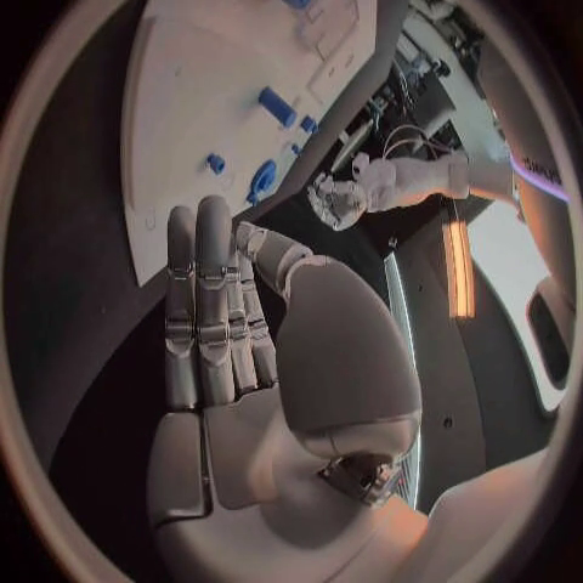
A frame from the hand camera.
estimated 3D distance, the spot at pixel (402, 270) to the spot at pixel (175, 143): 327.0 cm
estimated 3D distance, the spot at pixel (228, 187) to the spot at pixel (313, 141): 31.7 cm
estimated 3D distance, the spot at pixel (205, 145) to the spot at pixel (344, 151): 172.8 cm
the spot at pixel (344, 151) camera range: 135.7 cm
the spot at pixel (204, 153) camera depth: 12.6 cm
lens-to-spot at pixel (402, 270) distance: 251.7 cm
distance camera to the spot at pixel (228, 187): 21.9 cm
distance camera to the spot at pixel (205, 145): 12.0 cm
